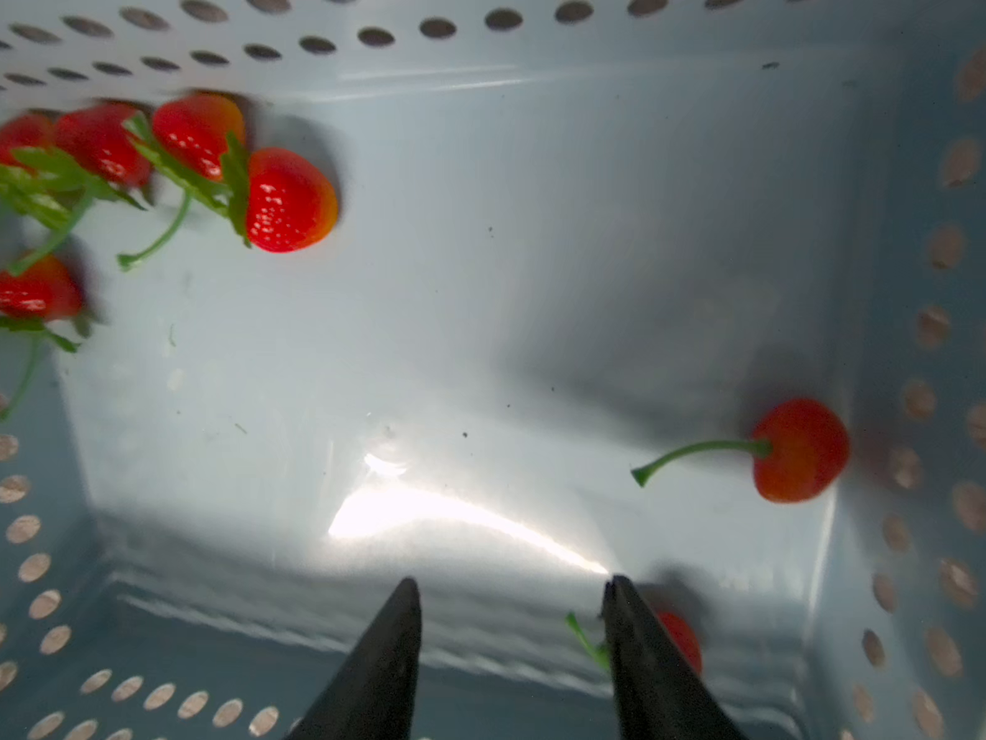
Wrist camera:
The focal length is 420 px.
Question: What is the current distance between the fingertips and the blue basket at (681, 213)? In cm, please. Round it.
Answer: Approximately 10 centimetres.

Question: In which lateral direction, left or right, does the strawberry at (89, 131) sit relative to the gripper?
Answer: Left, no doubt.

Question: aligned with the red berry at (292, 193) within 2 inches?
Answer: No

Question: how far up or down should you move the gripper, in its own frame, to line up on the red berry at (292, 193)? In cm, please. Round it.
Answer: The TCP, moving up or down in the tool frame to center on the red berry at (292, 193), needs to go 8 centimetres up.

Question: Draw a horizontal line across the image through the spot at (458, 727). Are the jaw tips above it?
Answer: Yes.

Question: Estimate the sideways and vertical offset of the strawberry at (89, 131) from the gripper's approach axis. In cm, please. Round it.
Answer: The gripper should go 13 centimetres left and 9 centimetres up.

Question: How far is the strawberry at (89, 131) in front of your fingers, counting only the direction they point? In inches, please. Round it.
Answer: 3 inches.

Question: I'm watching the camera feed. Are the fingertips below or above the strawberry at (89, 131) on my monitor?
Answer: The fingertips appear below the strawberry at (89, 131) in the picture.

